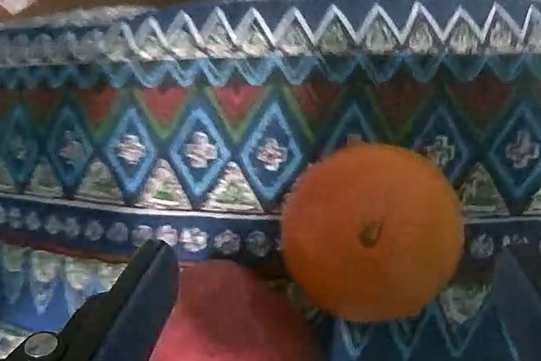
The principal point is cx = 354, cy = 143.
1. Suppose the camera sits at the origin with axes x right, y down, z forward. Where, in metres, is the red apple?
(-0.032, 0.074, 0.139)
